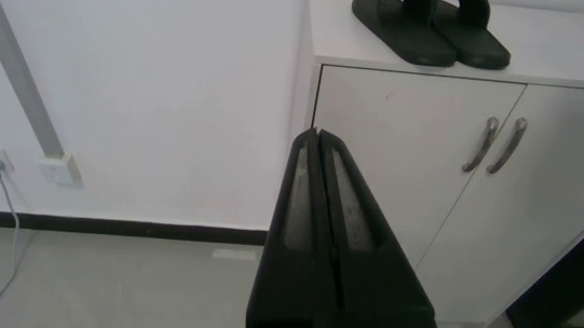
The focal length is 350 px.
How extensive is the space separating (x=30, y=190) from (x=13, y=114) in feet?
0.564

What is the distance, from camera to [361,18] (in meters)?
0.334

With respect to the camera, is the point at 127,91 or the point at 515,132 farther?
the point at 127,91

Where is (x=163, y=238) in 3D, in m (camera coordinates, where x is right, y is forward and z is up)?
(-0.267, 0.731, -0.155)

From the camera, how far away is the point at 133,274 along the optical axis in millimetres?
676

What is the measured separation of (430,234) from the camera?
0.432m

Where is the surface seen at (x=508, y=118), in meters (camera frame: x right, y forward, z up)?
(0.198, 0.320, 0.042)

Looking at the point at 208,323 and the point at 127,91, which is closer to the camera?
the point at 127,91

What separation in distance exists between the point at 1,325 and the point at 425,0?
800 mm

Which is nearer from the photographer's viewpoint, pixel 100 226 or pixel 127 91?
pixel 127 91

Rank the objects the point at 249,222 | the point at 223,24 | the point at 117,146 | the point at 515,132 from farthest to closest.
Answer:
the point at 249,222 → the point at 117,146 → the point at 223,24 → the point at 515,132

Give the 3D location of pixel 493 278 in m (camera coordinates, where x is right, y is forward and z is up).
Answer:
(0.289, 0.507, -0.164)

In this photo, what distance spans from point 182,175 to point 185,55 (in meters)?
0.226

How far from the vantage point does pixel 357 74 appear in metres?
0.284

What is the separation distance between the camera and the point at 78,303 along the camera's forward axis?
0.630 m

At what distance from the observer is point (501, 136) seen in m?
0.334

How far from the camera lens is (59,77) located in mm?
499

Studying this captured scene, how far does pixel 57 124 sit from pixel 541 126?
0.647 meters

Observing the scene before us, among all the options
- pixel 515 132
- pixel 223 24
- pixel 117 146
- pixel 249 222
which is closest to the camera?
pixel 515 132

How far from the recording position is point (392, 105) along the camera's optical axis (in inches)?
11.98

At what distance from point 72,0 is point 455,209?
529 millimetres

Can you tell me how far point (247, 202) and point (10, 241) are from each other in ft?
1.568

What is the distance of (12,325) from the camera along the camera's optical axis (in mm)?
596
